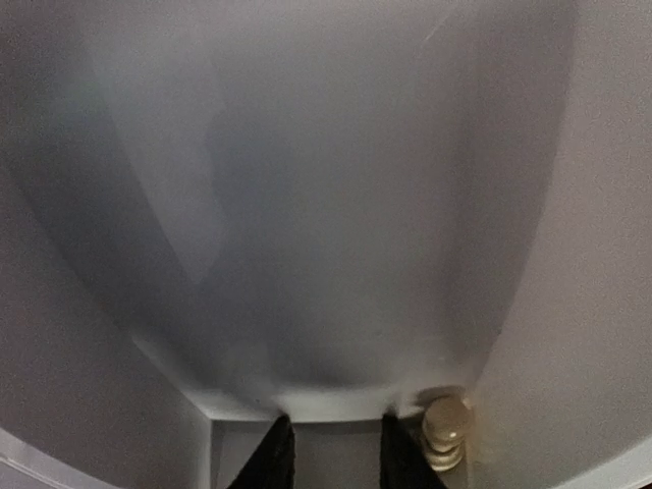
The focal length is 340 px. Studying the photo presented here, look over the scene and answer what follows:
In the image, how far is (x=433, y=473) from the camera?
6.3 cm

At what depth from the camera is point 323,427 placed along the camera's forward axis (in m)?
0.097

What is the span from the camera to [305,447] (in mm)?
94

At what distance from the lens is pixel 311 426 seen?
97 mm

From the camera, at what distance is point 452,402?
8.6 cm

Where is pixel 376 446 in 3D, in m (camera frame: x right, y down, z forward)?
(0.012, 0.058, 0.092)

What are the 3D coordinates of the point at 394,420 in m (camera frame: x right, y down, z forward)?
(0.017, 0.046, 0.087)

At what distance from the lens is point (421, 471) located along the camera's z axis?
0.064m

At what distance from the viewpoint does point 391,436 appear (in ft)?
0.261

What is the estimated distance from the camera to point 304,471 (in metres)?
0.090

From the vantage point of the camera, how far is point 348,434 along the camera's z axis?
0.312 feet

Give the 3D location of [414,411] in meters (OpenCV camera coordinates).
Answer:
(0.023, 0.046, 0.092)
